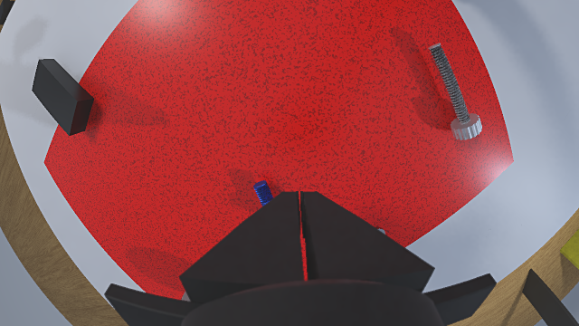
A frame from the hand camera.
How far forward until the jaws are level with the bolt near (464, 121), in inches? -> 1.9
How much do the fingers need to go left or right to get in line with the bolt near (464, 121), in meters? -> 0.141 to the right
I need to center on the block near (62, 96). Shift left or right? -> left
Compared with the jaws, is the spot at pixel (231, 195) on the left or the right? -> left
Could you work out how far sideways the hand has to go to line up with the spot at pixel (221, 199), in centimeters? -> 6.8 to the left
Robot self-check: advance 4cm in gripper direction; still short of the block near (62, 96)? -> Yes
